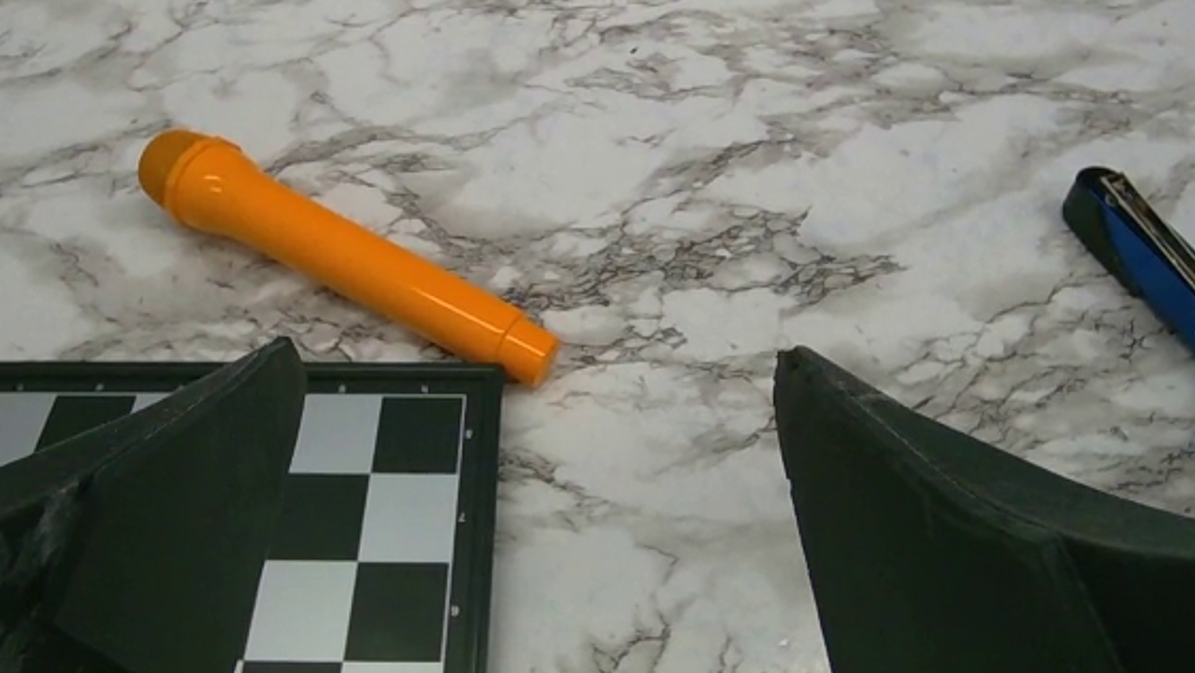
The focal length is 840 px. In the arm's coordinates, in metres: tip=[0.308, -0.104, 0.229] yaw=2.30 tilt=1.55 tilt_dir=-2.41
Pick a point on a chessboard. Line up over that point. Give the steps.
Chessboard: at (367, 637)
Going straight down, the gripper lands at: (551, 663)
Offset right in the picture ≈ -0.066 m
Offset up in the picture ≈ 0.004 m
Picture right, in the arm's axes = (cos(yaw), sin(yaw)) = (cos(2.30), sin(2.30)) = (-0.666, 0.746)
Picture up, in the arm's axes = (-sin(yaw), cos(yaw)) = (-0.746, -0.666)
Move = offset right × picture right + offset up × picture up = -0.066 × (-0.666, 0.746) + 0.004 × (-0.746, -0.666) = (0.041, -0.052) m
New position = tip + move = (0.308, -0.104) + (0.041, -0.052) = (0.349, -0.156) m
Length of the move = √(0.041² + (-0.052)²) = 0.066 m
Lined up before the move (within 0.02 m)? 0.066 ≥ 0.02, so no
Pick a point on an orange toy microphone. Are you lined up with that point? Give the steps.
Orange toy microphone: at (207, 184)
Going straight down, the gripper lands at: (551, 663)
Offset right in the picture ≈ -0.169 m
Offset up in the picture ≈ 0.204 m
Picture right, in the arm's axes = (cos(yaw), sin(yaw)) = (cos(2.30), sin(2.30)) = (-0.666, 0.746)
Picture up, in the arm's axes = (-sin(yaw), cos(yaw)) = (-0.746, -0.666)
Move = offset right × picture right + offset up × picture up = -0.169 × (-0.666, 0.746) + 0.204 × (-0.746, -0.666) = (-0.040, -0.262) m
New position = tip + move = (0.308, -0.104) + (-0.040, -0.262) = (0.268, -0.366) m
Length of the move = √((-0.040)² + (-0.262)²) = 0.265 m
Lined up (within 0.02 m)? 0.265 ≥ 0.02, so no
